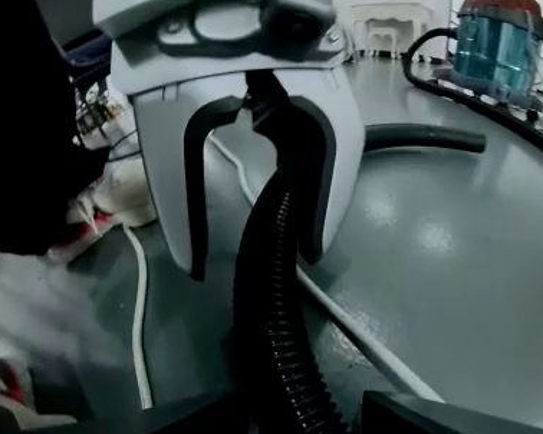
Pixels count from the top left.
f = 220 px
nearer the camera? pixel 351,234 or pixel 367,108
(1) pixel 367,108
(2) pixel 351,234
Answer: 2
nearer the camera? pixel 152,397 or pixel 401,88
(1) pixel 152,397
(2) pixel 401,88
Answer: 1
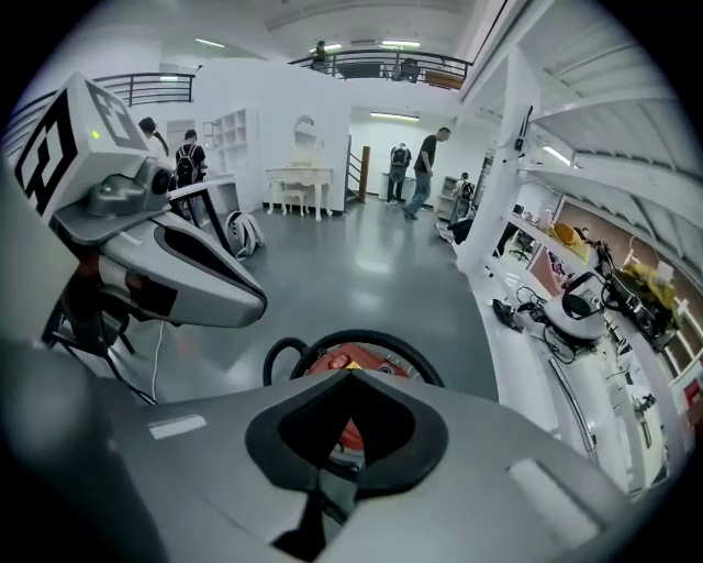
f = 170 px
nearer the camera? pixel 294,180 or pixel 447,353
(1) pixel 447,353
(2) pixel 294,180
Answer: 1
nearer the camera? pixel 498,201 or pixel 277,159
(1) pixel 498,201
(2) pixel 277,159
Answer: 1
